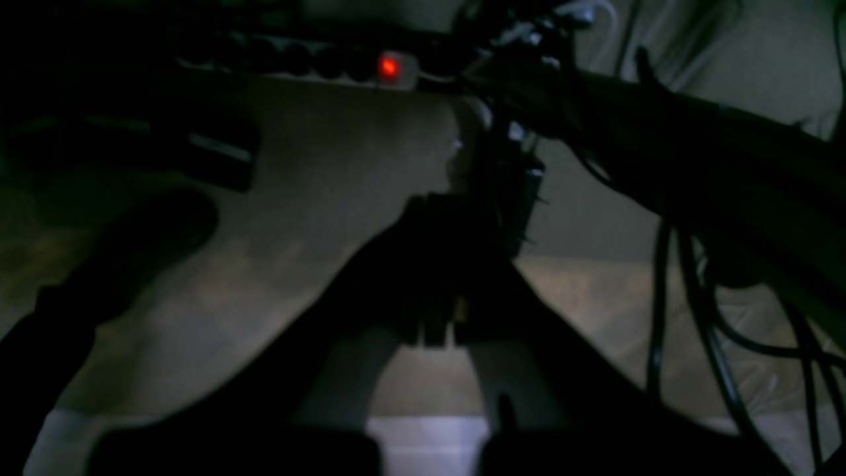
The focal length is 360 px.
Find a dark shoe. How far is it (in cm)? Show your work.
Pixel: (162, 230)
Edges: (105, 232), (148, 283)
Apparent size = sqrt((148 - 105)**2 + (283 - 232)**2) = 67 px
True size ~ 11.8 cm
Depth = focal length * true size / apparent size = 360 * 11.8 / 67 = 63.4 cm
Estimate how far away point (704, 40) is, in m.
0.591
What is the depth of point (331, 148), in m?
0.628
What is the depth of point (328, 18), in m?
0.482
